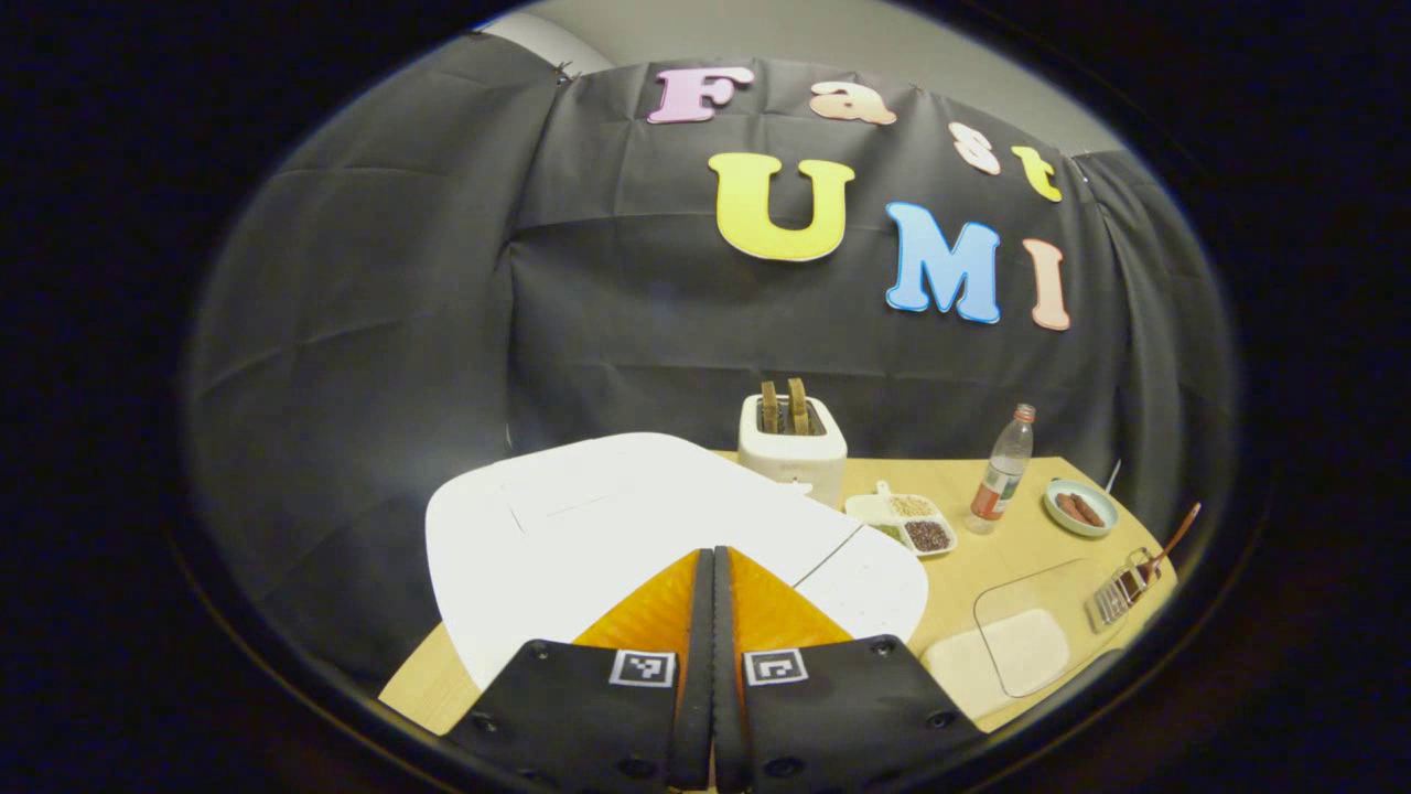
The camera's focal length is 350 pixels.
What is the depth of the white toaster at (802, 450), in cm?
43.4
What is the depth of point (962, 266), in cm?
64.2
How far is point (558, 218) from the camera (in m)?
0.732
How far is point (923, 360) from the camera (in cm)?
72.5
